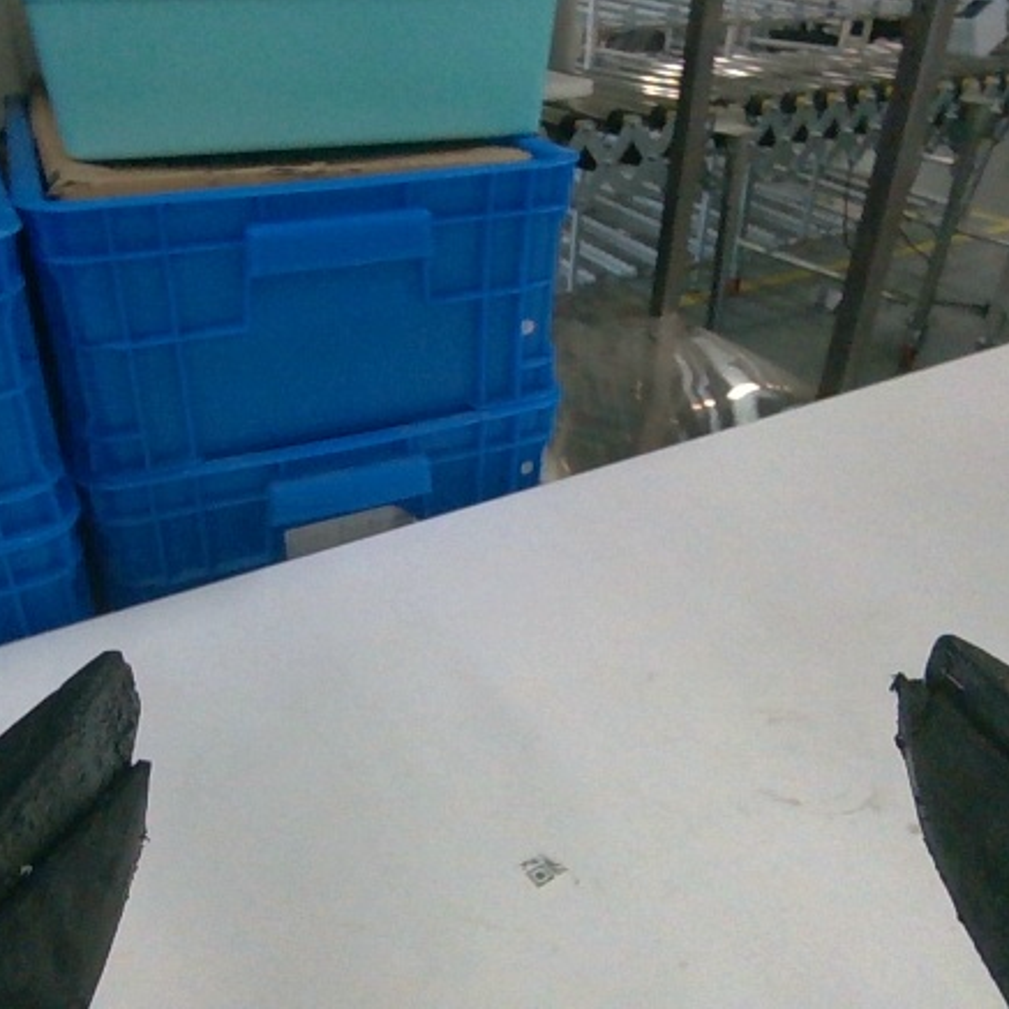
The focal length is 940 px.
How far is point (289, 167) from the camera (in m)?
0.559
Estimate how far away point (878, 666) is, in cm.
47.5
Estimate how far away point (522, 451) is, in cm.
64.7
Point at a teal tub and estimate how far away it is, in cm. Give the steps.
Location: (289, 42)
Endpoints: (40, 58), (548, 58)
Apparent size = 548 - 40 = 508 px
Physical size ≈ 29.9 cm
Depth = focal length · physical size / apparent size = 940 · 29.9 / 508 = 55.3 cm
